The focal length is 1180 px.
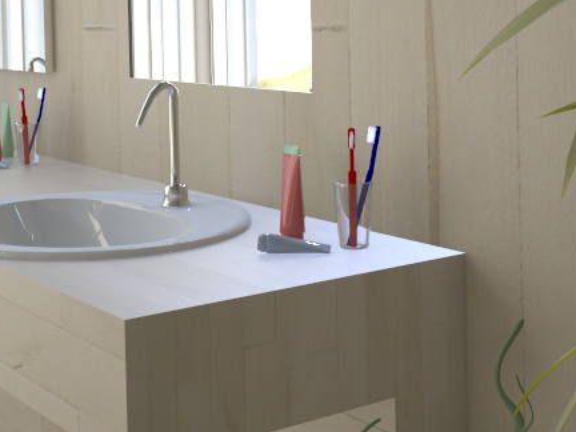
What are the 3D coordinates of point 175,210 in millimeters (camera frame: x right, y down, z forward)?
(-190, -12, 2026)

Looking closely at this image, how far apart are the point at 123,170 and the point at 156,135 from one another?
17cm

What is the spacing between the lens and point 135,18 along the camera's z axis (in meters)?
2.43

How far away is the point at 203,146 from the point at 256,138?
19 cm

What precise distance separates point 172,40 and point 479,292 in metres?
0.93

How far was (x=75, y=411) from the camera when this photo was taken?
1.53 meters

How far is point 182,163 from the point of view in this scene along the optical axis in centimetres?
233

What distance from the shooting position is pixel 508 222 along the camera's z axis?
1.61 m

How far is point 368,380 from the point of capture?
1.61 m

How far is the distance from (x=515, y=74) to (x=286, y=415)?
0.53 m

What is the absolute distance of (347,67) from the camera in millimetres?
1854

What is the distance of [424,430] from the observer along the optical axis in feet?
5.51

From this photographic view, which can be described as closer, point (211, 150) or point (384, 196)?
point (384, 196)

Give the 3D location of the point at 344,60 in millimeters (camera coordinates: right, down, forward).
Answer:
(90, -245, 1858)

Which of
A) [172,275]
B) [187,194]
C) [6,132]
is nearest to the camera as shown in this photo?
[172,275]

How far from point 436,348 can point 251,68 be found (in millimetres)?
664

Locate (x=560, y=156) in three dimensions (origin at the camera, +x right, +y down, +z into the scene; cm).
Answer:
(35, -8, 151)

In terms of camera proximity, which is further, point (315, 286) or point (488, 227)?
point (488, 227)

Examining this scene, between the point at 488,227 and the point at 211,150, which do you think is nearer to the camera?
the point at 488,227

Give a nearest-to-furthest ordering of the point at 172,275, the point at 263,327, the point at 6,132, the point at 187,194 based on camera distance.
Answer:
1. the point at 263,327
2. the point at 172,275
3. the point at 187,194
4. the point at 6,132

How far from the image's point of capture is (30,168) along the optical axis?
2.67 meters

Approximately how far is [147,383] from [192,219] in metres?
0.55

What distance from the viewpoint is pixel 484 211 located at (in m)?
1.64
